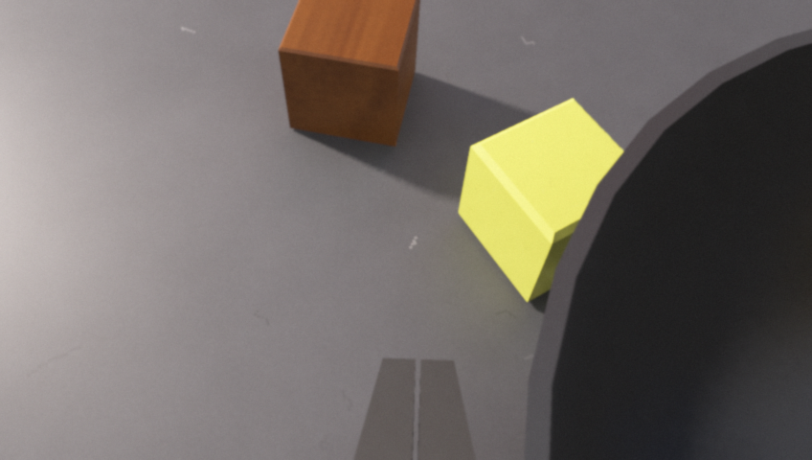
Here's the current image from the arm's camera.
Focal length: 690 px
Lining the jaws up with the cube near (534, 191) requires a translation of 1 inch to the right and 1 inch up.
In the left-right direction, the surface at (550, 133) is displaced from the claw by 1 inch to the right.
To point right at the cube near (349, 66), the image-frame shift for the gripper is up.
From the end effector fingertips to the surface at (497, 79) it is 5 inches.
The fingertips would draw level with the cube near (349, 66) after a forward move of 3 inches.
